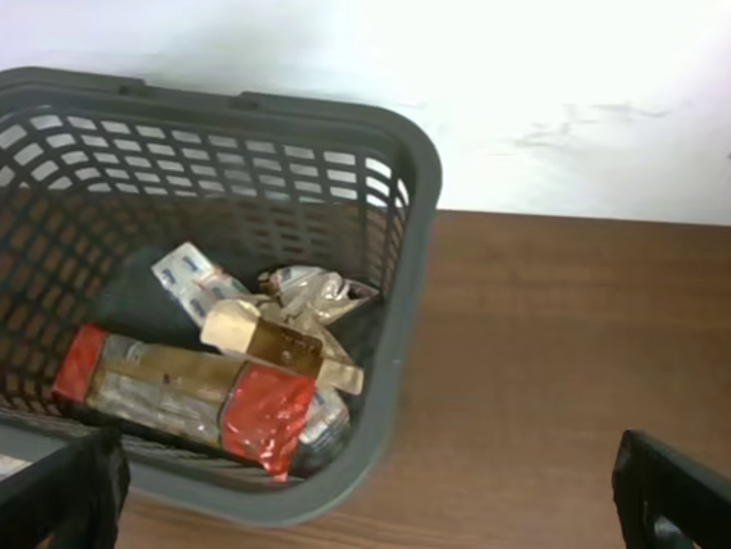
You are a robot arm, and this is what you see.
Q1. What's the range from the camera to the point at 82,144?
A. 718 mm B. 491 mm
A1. B

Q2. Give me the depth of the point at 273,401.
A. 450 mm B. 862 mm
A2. A

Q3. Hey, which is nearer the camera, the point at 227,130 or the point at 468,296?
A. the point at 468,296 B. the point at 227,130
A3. B

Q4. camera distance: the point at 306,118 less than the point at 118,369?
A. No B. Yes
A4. B

